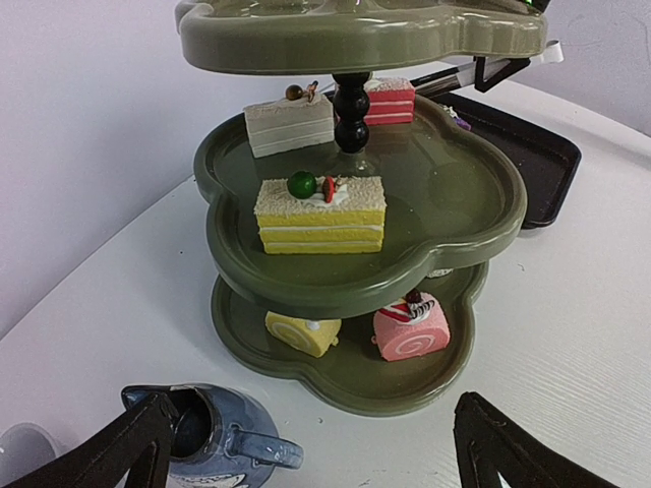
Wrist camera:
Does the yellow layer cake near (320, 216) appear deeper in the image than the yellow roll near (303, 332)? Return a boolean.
False
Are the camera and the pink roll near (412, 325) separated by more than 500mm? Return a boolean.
False
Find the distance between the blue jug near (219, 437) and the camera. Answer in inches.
Approximately 7.0in.
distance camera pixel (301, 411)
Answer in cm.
26.0cm from the camera.
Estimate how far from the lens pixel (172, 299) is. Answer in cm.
It's roughly 35.0cm from the lens.
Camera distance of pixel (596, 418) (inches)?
Looks like 8.1in.
